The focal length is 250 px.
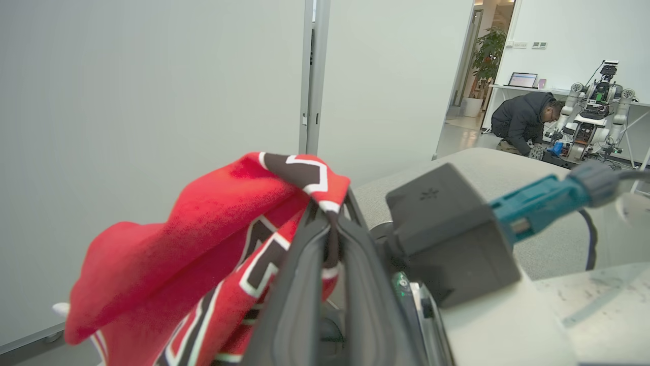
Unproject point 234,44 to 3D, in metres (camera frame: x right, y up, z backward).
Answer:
(-0.216, 0.352, -0.578)

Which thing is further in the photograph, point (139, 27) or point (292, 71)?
point (292, 71)

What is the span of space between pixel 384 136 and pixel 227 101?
698 mm

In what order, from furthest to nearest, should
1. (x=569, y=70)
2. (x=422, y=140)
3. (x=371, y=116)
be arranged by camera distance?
1. (x=569, y=70)
2. (x=422, y=140)
3. (x=371, y=116)

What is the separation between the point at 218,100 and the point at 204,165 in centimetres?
16.7

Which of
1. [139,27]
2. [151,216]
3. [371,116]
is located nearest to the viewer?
[139,27]

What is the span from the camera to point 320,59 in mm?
745

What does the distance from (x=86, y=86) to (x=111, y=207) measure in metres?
0.255

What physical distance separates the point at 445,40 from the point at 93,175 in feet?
4.519

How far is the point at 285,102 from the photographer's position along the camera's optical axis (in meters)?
0.723

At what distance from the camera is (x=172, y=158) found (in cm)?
58.4

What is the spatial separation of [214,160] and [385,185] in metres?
0.474

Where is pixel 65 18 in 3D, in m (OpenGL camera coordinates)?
(-0.443, 0.297, -0.385)

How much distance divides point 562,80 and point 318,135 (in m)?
3.495

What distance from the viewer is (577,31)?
8.422ft

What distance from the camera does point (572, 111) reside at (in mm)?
2038

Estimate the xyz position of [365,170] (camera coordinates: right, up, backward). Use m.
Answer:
(0.179, 0.099, -1.098)

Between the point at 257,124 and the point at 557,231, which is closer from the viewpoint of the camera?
the point at 557,231

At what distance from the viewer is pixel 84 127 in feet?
1.503

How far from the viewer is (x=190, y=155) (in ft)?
1.994

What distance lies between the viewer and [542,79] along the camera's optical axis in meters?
2.839

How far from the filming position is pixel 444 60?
116.5cm

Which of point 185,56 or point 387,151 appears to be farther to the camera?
point 387,151
